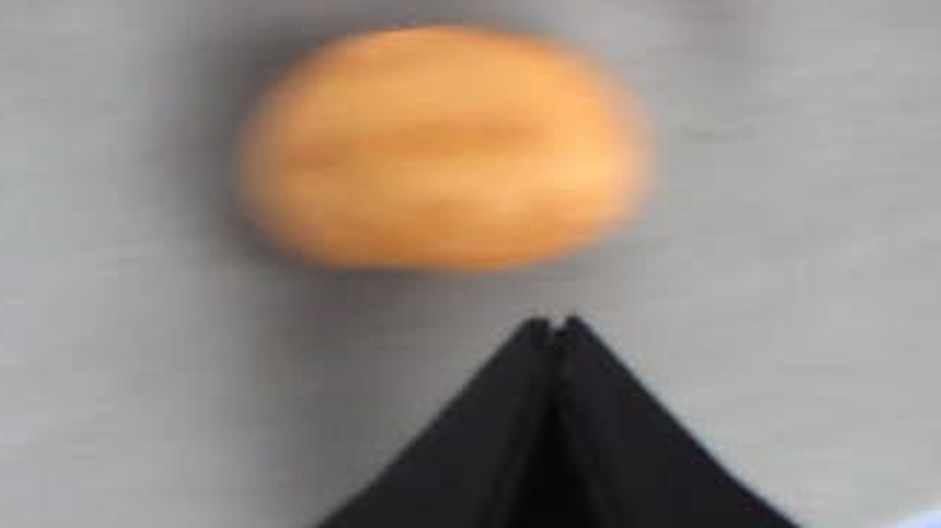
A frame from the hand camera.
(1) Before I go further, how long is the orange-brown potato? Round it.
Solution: 11 centimeters
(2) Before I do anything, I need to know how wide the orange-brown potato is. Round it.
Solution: 6 centimeters
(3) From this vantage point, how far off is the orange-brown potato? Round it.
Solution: 30 centimeters
